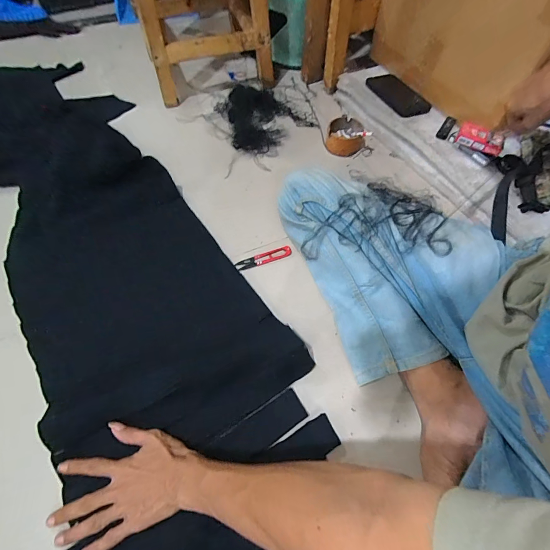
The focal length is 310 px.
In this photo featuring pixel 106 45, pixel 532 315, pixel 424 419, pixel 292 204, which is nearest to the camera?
pixel 532 315

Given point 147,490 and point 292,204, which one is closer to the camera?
point 147,490

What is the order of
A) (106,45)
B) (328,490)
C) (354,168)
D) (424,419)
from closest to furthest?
(328,490) < (424,419) < (354,168) < (106,45)

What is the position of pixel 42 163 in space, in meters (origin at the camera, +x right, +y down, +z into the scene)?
(-0.524, -0.252, 0.688)

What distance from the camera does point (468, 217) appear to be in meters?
0.620

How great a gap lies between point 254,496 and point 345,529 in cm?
9.1

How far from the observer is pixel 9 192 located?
648 mm

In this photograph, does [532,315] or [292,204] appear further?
[292,204]

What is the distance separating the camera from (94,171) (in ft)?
2.189

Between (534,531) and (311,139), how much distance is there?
76.1 cm

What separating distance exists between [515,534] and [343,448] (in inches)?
11.73

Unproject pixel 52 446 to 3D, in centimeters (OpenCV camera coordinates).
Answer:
(-28.6, 22.0, 39.2)

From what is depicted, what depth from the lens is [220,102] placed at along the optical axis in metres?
0.824

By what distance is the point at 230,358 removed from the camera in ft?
1.526

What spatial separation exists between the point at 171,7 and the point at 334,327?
1049 mm

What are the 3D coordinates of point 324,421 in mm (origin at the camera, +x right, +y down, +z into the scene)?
(69, 205, 425)

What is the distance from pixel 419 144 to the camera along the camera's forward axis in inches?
25.63

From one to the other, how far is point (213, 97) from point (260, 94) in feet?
0.438

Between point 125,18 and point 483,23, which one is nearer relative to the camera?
point 483,23

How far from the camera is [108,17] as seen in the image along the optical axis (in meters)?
1.131

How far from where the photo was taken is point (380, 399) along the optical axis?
1.454ft

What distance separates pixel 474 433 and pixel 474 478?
0.055 metres

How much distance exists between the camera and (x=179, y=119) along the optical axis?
0.796 meters
